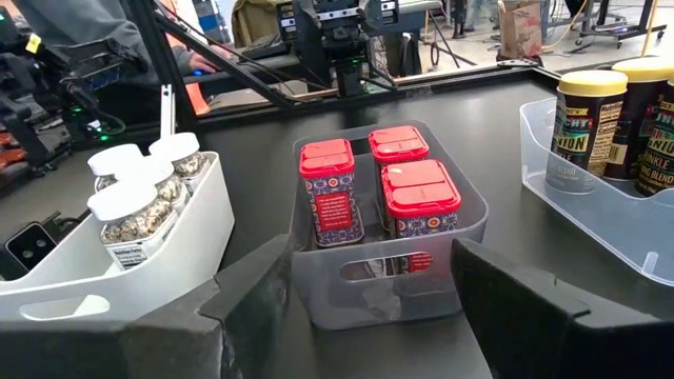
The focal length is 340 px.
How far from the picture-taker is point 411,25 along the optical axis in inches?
45.90

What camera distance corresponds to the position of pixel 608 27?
3.55 metres

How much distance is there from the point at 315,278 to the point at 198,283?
12.6 cm

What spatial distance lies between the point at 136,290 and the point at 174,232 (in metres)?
0.05

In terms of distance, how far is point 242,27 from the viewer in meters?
3.26

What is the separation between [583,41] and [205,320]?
471.3 centimetres

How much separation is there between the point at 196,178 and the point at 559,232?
1.139ft

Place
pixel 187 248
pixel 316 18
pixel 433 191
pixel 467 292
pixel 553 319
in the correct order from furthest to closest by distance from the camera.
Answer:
pixel 316 18
pixel 187 248
pixel 433 191
pixel 467 292
pixel 553 319

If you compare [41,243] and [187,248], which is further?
[41,243]

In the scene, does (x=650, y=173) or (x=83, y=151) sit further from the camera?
(x=83, y=151)

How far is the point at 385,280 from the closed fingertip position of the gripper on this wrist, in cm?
12.7

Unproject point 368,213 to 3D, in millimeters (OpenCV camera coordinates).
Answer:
(29, 22, 382)

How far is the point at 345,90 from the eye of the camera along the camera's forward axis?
73.1cm

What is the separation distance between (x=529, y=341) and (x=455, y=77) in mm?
818

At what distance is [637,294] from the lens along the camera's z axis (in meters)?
0.25

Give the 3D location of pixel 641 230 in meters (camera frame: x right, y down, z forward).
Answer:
(0.223, 0.027, 0.252)

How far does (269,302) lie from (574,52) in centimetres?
423.7

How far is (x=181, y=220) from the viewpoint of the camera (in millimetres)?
268

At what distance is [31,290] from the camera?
8.74 inches

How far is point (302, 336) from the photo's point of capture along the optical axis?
260mm

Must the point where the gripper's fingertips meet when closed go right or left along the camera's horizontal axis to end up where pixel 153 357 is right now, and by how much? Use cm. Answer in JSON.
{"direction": "left", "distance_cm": 3.3}

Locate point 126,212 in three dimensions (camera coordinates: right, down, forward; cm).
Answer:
(-15.3, 1.3, 24.1)

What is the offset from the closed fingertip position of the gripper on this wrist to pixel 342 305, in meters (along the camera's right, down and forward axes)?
(-0.010, 0.061, 0.133)

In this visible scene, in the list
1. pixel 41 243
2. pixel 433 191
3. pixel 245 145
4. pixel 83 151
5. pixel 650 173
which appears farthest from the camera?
pixel 83 151

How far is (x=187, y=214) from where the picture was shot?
0.28 metres

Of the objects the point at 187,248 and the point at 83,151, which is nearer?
the point at 187,248

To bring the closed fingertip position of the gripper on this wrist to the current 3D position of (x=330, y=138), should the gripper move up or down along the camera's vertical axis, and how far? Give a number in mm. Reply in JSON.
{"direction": "up", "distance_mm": 77}
